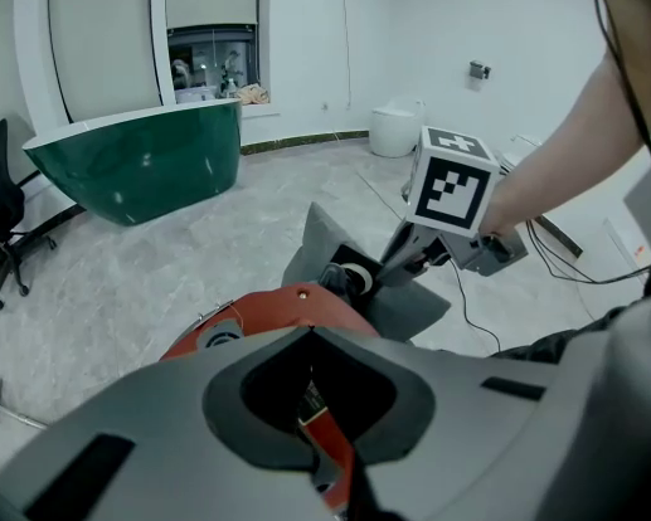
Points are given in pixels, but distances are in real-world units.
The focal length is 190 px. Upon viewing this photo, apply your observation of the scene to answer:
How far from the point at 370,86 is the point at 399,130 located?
795 mm

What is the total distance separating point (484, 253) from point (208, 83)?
6.515 feet

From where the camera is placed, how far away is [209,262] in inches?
27.55

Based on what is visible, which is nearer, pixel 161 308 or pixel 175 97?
pixel 161 308

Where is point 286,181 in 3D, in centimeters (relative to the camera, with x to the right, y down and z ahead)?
(-25.4, -51.9, 116.3)

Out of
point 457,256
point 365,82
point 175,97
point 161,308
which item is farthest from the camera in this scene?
point 365,82

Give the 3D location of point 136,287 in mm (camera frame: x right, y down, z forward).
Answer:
(-759, 137, 566)

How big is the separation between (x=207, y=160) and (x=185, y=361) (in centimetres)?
107.3

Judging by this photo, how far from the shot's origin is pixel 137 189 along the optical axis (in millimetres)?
633

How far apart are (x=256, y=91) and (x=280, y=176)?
0.848 meters

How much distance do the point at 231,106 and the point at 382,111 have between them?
130.5cm

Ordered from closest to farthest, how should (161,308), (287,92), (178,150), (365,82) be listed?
(161,308) → (178,150) → (287,92) → (365,82)

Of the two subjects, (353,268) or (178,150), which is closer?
(353,268)

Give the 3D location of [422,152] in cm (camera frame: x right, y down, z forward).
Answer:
(7.9, -8.3, 12.9)

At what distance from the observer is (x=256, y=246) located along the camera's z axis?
786 mm

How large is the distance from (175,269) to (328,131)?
6.357 ft

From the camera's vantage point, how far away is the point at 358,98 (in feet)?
5.427

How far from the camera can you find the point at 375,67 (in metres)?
1.446

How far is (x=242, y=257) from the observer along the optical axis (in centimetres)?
73.8

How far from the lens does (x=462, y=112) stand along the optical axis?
131.3 cm

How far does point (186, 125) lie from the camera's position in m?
0.591

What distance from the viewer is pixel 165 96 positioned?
74.7 cm

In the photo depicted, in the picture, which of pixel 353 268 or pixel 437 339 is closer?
pixel 353 268
